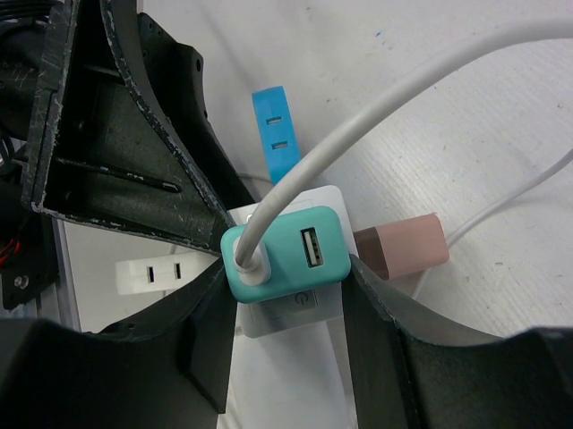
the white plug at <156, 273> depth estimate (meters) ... 0.16
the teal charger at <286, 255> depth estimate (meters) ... 0.12
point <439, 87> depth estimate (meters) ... 0.23
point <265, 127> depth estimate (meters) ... 0.17
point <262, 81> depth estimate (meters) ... 0.30
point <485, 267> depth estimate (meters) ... 0.19
